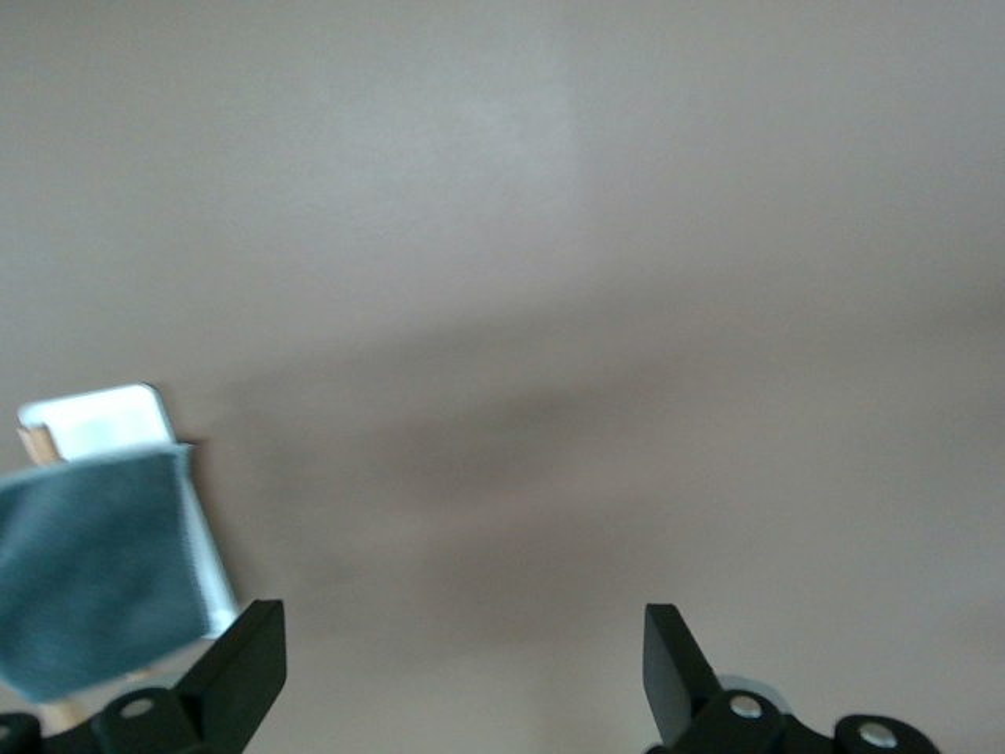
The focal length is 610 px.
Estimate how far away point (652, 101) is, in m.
0.454
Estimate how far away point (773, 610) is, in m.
0.583
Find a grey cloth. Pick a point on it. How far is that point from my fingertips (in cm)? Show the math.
Where the fingertips would meet: at (469, 614), depth ≈ 16.4 cm
Grey cloth: at (99, 581), depth ≈ 44.0 cm
Ahead = object depth - fingertip depth = 44.0 - 16.4 = 27.6 cm
Right of the fingertips ≈ -28.7 cm
Down from the fingertips ≈ 8.2 cm
Total distance = sqrt(ahead^2 + right^2 + down^2) = sqrt(27.6^2 + (-28.7)^2 + 8.2^2) = 40.7 cm
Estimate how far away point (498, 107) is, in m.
0.450
